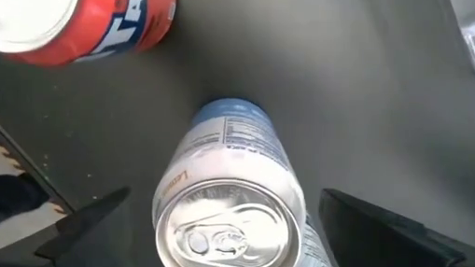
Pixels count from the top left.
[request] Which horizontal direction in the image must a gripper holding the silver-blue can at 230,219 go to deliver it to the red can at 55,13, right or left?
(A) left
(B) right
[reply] A
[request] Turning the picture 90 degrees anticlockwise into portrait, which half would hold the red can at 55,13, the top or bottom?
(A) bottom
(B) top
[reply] A
